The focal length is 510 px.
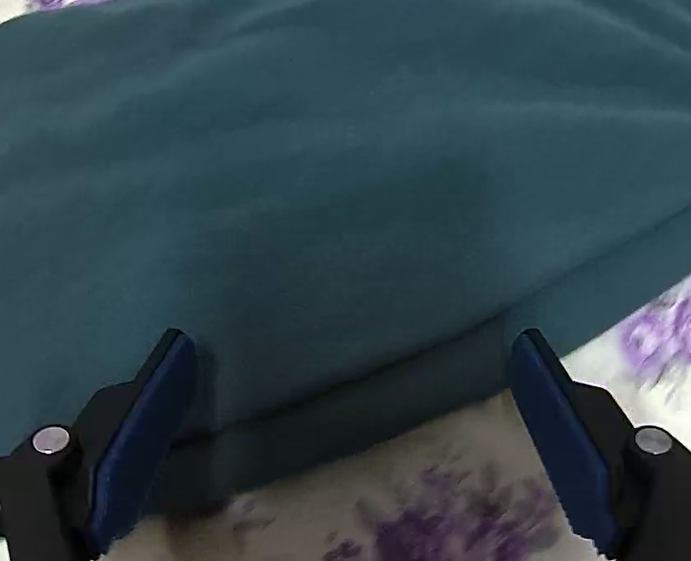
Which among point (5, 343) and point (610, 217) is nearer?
point (5, 343)

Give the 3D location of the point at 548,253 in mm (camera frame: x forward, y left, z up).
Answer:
(144, -60, 7)

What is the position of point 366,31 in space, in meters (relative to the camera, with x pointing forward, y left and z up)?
(0.169, -0.007, 0.089)

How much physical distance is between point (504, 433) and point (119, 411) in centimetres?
9.8

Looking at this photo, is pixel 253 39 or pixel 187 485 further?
pixel 253 39

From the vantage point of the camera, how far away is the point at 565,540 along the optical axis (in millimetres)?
120

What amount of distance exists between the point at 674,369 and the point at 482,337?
6.6 cm

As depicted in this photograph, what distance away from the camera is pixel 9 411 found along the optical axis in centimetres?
11.4

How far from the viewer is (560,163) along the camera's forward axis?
15.4cm

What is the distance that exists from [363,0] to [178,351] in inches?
5.68

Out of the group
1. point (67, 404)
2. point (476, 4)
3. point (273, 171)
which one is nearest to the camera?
point (67, 404)

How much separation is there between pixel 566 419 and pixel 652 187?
111mm

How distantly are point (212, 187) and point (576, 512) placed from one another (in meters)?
0.12

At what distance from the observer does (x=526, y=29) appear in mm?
176

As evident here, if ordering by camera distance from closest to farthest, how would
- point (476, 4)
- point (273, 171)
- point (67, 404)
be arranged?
point (67, 404), point (273, 171), point (476, 4)

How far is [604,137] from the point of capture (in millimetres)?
157

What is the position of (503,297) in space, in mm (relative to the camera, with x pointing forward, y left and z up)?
(139, -44, -5)

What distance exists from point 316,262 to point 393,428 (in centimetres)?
5.0

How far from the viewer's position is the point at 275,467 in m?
0.13

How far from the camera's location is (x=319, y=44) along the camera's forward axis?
16.6 cm

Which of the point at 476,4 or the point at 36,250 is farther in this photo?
the point at 476,4

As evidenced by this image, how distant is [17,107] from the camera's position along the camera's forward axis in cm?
14.3

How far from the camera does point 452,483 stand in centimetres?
12.9
